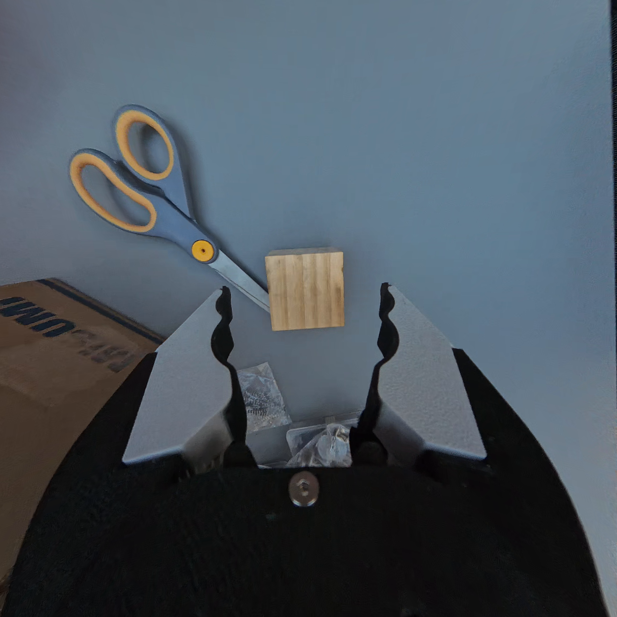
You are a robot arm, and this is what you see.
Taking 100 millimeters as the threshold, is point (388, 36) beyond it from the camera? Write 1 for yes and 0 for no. 1
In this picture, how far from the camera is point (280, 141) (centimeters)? roughly 19.2 centimeters
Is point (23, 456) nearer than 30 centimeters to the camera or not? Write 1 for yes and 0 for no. 1
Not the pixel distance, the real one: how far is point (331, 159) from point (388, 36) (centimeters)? roughly 8.0 centimeters
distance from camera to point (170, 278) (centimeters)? roughly 22.7 centimeters
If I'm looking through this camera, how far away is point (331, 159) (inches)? roughly 7.6 inches
